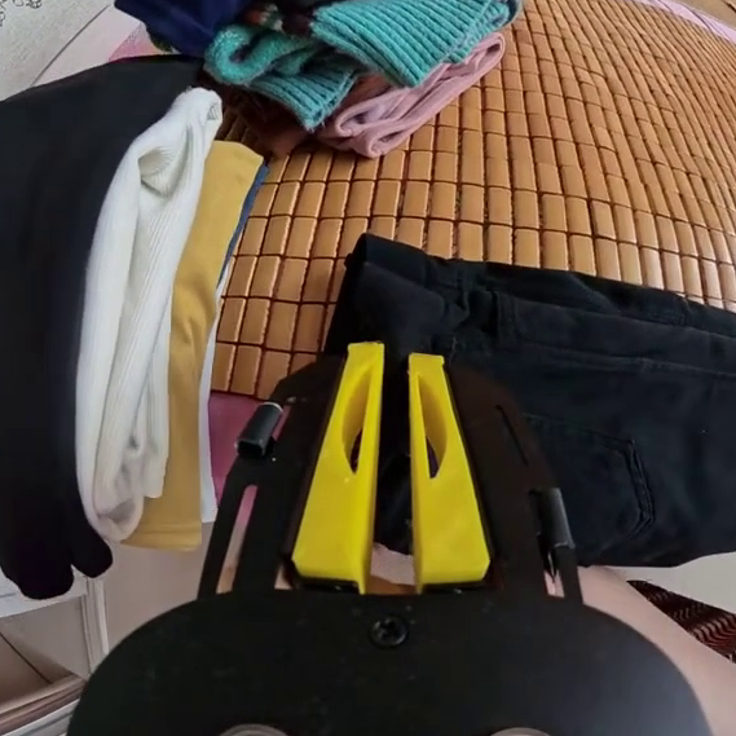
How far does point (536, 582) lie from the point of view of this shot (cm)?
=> The camera is 5.7 cm from point (536, 582).
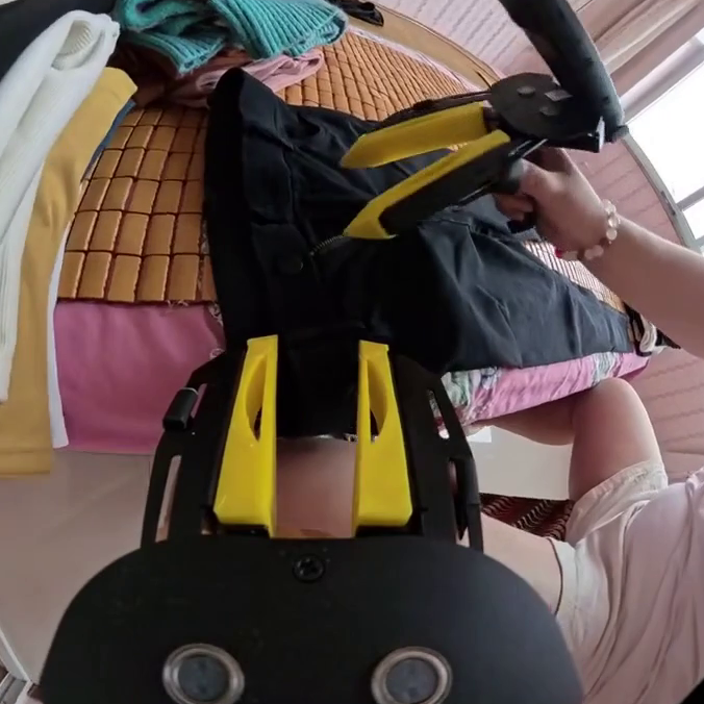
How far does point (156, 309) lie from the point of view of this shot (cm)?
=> The camera is 18.9 cm from point (156, 309).
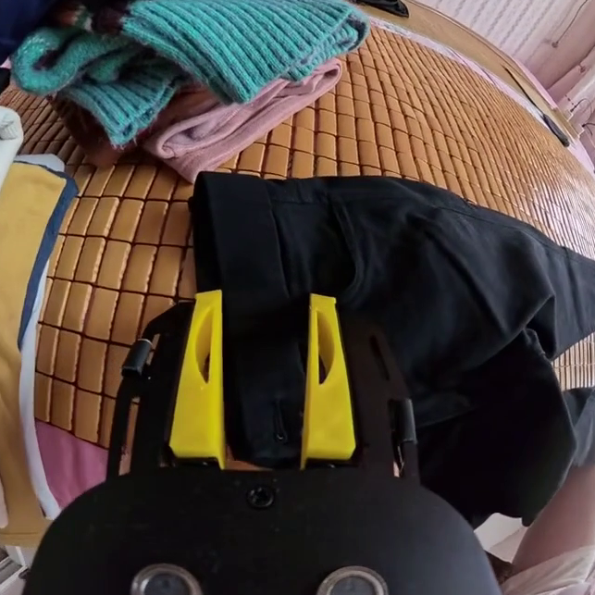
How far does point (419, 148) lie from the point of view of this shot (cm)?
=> The camera is 29.1 cm from point (419, 148).
